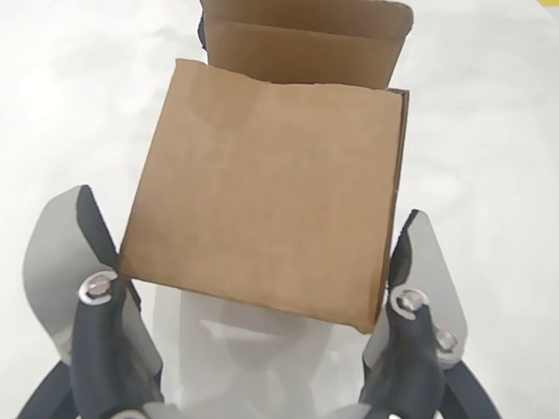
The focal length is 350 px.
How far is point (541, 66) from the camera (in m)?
0.27
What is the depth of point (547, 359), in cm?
16.0
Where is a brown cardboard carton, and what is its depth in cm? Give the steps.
Position in the image: (267, 189)
Endpoints: (160, 116), (399, 172)
Apparent span = √((399 − 160)² + (172 − 116)²) = 245 px
Actual span ≈ 8.4 cm
Depth = focal length × actual span / apparent span = 350 × 8.4 / 245 = 12.0 cm
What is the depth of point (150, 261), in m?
0.10
